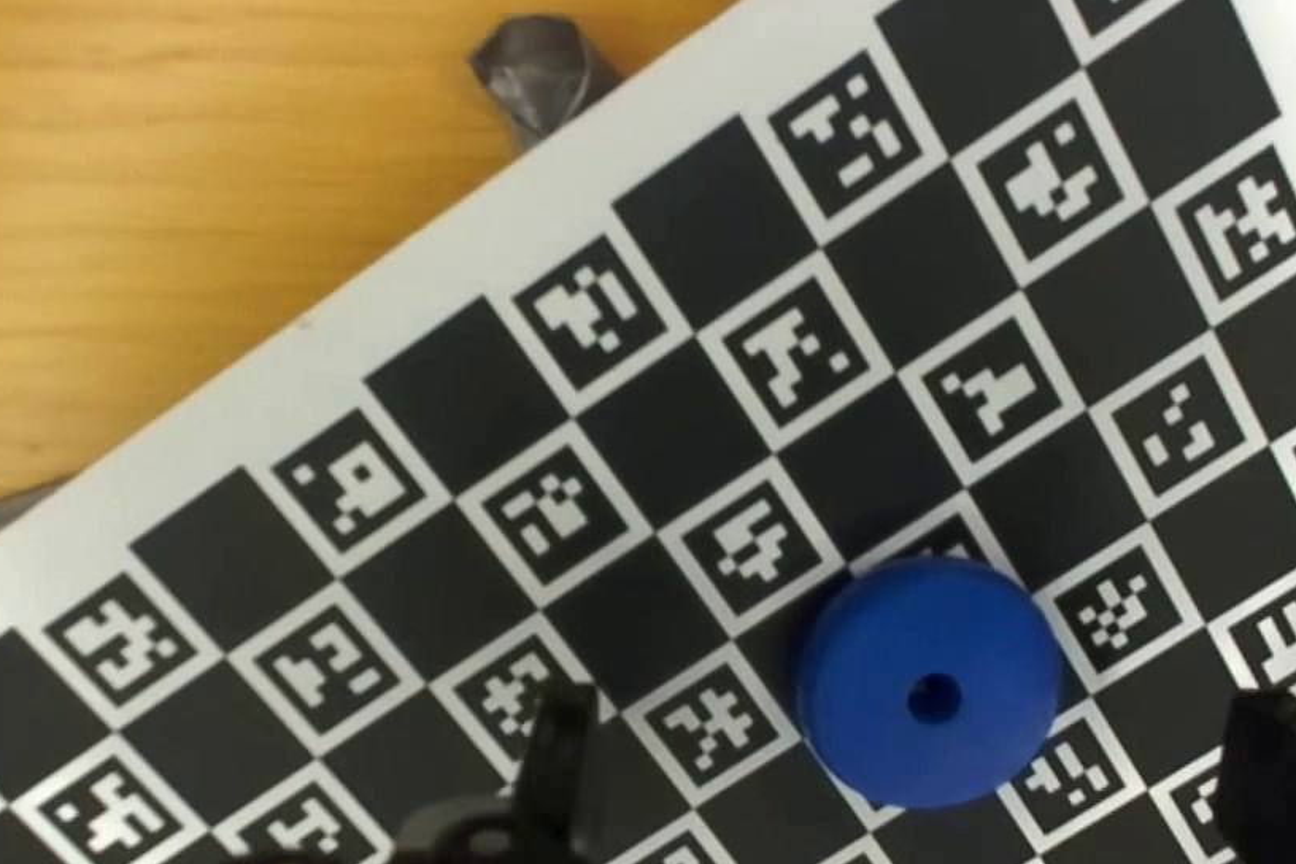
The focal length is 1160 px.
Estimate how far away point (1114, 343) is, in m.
0.162
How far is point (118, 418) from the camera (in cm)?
17.3
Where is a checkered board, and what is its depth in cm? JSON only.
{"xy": [953, 283], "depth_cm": 15.8}
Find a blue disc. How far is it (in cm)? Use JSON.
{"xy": [925, 675], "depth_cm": 16.4}
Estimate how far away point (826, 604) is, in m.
0.168
